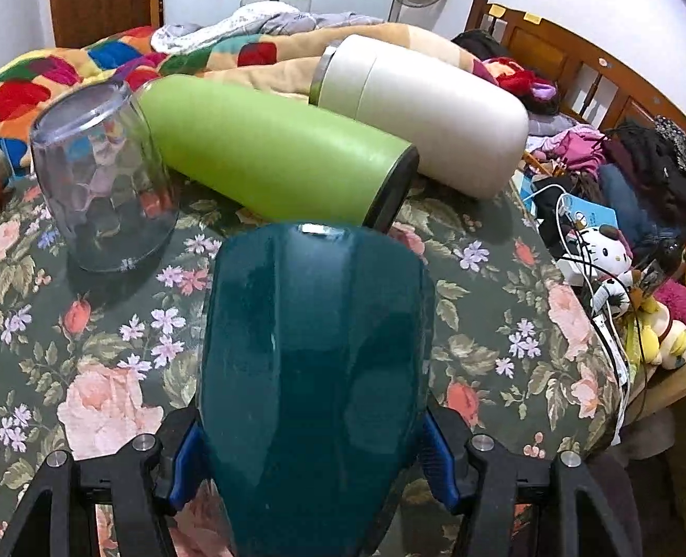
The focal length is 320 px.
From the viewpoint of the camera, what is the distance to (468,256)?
18.7 cm

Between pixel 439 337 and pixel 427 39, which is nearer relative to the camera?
pixel 439 337

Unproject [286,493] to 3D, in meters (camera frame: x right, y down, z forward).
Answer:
(-0.012, 0.050, 0.062)

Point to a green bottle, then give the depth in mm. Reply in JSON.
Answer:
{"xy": [272, 153], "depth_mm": 130}

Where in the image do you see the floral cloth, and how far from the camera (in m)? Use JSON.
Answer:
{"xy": [68, 379], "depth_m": 0.102}

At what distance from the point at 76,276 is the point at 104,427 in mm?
86

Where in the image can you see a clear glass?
[105,179]

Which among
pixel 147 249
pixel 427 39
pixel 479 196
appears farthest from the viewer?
pixel 427 39

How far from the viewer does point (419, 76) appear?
0.535ft

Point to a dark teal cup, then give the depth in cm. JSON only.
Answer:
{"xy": [314, 389], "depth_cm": 6.5}

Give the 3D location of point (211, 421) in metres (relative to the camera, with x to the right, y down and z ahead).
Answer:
(-0.033, 0.037, 0.072)

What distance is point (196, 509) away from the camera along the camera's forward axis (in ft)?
0.290

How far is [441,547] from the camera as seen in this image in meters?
0.095

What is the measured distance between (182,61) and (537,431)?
2.616ft

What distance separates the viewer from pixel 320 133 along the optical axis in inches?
5.03

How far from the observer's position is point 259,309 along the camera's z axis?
0.230 ft

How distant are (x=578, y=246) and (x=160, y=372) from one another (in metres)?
0.603

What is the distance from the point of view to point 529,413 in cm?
13.6

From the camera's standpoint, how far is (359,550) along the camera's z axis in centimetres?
6.5

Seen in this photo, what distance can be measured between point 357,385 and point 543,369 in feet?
0.468

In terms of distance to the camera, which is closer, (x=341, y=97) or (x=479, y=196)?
(x=341, y=97)

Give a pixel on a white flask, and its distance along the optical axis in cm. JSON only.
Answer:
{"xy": [424, 111], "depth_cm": 16.8}
